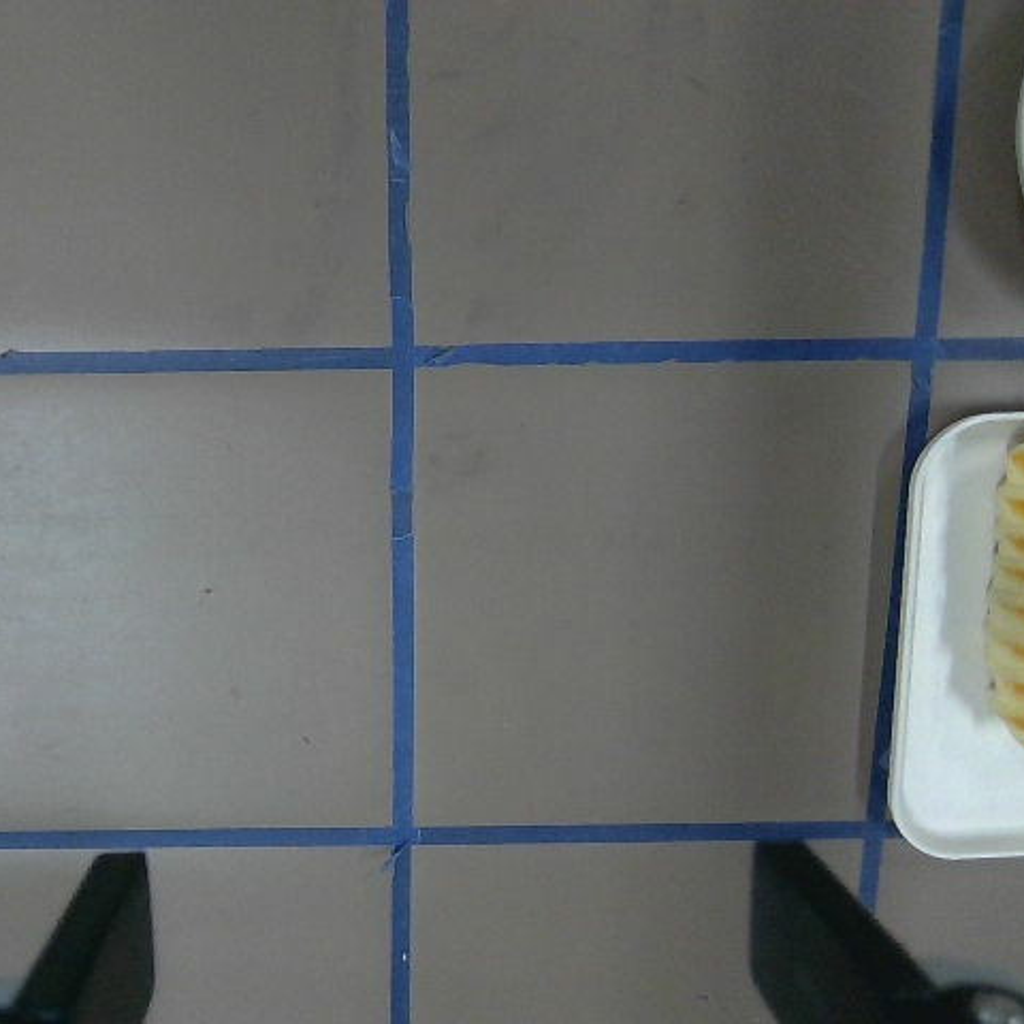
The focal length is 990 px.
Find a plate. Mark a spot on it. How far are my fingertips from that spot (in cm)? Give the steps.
Where the fingertips would meet: at (446, 876), depth ≈ 16.0 cm
Plate: at (967, 788), depth ≈ 49.4 cm
Ahead = object depth - fingertip depth = 49.4 - 16.0 = 33.4 cm
Right of the fingertips ≈ 28.5 cm
Down from the fingertips ≈ 8.2 cm
Straight-line distance = √(ahead² + right² + down²) = √(33.4² + 28.5² + 8.2²) = 44.7 cm
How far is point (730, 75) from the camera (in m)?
0.430
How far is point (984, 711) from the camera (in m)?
0.485
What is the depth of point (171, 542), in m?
0.470
